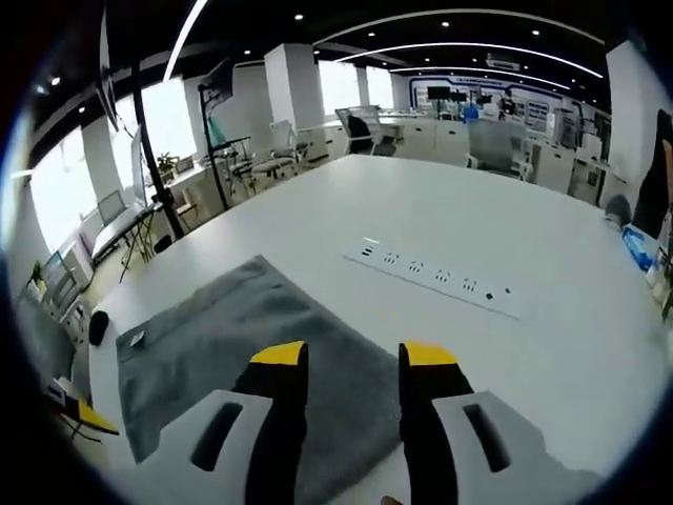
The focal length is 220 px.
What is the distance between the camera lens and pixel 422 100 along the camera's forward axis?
18.505ft

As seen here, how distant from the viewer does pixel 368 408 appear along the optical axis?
16.4 centimetres

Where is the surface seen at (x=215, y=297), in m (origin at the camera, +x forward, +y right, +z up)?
(0.310, -0.215, -0.083)

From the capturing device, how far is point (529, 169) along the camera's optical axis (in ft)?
4.548

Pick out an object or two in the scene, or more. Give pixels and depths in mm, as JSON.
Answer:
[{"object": "power strip", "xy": [436, 279], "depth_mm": 290}]

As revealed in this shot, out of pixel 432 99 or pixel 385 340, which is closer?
pixel 385 340

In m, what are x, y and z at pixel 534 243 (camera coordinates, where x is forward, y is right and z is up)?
(0.315, 0.361, 0.005)

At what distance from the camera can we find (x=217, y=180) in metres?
1.558

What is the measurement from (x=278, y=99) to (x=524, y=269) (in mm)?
4691

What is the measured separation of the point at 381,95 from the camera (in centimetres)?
565.4

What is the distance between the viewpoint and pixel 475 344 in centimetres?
19.8

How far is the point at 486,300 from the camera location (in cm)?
24.3

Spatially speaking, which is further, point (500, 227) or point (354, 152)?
point (354, 152)

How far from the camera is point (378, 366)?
20.1cm

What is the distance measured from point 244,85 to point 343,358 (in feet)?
17.093

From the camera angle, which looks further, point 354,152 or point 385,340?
point 354,152

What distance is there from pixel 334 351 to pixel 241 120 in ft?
15.994

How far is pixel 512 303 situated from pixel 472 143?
1988 millimetres
